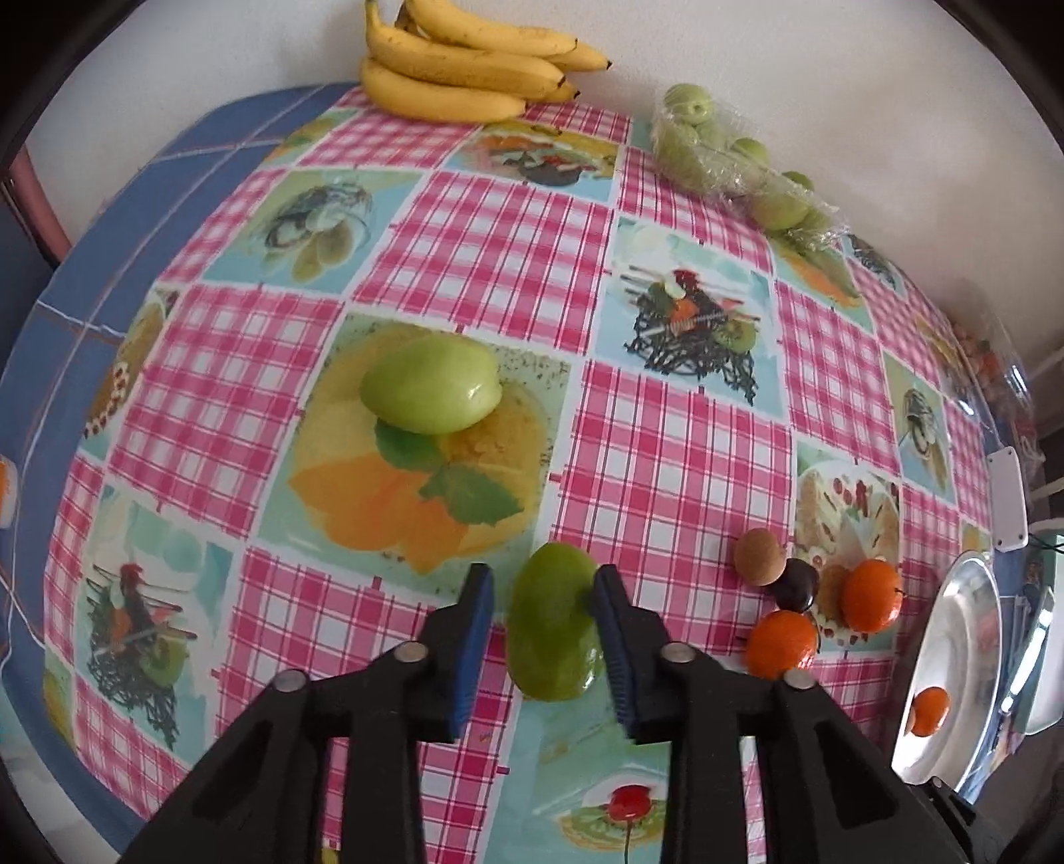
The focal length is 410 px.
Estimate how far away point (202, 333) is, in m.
0.158
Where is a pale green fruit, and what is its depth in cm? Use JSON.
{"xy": [431, 384], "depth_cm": 13.6}
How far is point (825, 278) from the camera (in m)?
0.251
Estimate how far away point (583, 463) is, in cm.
17.1
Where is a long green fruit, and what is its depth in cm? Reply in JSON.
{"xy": [554, 629], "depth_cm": 11.8}
